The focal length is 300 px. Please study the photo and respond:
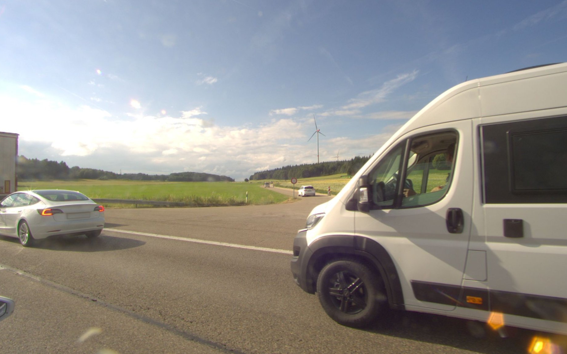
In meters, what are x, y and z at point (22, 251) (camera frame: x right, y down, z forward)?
(-6.10, 1.68, 6.92)

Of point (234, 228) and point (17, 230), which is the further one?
point (234, 228)

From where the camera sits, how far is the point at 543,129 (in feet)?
7.97

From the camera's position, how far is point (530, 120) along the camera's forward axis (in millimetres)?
2498

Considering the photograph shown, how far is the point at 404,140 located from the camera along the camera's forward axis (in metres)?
3.03

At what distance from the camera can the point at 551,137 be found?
2.42 metres

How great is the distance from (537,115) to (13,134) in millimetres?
19082

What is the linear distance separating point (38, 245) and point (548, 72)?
10.4 metres

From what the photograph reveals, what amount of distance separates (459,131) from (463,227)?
831 mm

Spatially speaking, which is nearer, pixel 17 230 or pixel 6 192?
pixel 17 230

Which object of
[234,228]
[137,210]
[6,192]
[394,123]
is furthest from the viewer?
[137,210]

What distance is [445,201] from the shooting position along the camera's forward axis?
8.96 feet

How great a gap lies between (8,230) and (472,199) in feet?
36.2

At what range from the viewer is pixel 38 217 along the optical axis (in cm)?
760

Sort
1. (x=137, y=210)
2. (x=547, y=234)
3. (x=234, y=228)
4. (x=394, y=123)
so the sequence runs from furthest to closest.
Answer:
(x=137, y=210), (x=234, y=228), (x=394, y=123), (x=547, y=234)

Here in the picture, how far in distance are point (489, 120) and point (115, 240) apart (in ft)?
29.6

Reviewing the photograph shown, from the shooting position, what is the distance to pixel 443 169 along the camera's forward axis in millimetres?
2795

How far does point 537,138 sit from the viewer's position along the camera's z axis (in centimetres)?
247

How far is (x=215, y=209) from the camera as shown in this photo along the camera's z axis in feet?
66.7

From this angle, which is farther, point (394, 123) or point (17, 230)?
point (17, 230)

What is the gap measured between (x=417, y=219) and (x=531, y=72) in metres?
1.52

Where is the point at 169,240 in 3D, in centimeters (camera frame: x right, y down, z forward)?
(-322, 173, 845)

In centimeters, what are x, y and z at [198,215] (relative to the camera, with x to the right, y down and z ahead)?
(-449, 199, 1587)
